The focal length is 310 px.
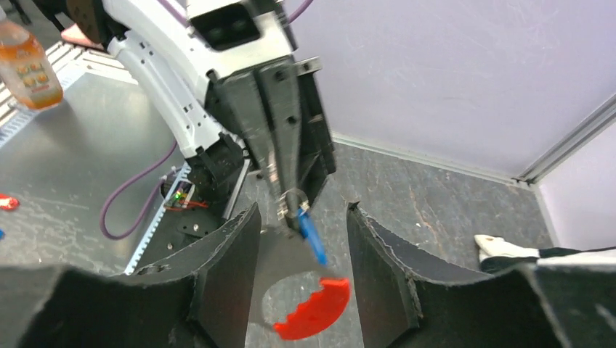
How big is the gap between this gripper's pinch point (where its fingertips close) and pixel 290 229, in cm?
5.5

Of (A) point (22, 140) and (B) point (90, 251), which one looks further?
(A) point (22, 140)

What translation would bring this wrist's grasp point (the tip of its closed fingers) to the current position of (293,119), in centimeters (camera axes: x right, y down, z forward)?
(-0.7, -5.6, 7.3)

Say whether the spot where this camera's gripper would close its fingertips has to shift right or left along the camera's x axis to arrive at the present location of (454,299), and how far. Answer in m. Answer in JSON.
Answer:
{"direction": "right", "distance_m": 0.023}

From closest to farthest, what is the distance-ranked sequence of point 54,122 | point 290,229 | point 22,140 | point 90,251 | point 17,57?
point 290,229, point 90,251, point 17,57, point 22,140, point 54,122

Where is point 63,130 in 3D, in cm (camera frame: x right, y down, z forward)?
(-51.0, -9.5, 65.4)

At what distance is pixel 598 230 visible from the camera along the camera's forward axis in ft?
2.093

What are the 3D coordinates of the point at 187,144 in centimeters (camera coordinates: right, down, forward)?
(-18.3, -4.7, 48.4)

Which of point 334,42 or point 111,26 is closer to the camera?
point 111,26

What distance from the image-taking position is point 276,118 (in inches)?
8.66

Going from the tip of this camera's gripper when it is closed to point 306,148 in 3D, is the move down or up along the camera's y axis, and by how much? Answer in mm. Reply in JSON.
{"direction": "up", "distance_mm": 38}

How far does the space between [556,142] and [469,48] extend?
35.5 cm

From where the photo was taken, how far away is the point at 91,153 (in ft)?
2.073

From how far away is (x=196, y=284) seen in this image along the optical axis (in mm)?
65

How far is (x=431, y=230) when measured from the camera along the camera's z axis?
2.177 ft

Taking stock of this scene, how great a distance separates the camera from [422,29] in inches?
24.21

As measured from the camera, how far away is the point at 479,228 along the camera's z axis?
0.689m

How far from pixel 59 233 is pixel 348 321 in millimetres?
509

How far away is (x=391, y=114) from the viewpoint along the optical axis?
788 mm

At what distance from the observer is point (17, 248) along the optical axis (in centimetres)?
50.0

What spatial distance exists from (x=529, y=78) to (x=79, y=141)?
3.104 feet

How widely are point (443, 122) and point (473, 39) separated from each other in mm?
215

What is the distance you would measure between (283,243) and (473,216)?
642 mm

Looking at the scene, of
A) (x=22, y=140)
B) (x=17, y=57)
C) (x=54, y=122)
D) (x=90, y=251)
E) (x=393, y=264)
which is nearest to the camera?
(x=393, y=264)

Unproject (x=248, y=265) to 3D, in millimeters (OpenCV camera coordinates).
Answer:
(-22, 34, 119)

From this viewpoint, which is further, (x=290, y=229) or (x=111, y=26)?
(x=111, y=26)

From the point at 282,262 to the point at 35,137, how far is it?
2.276 feet
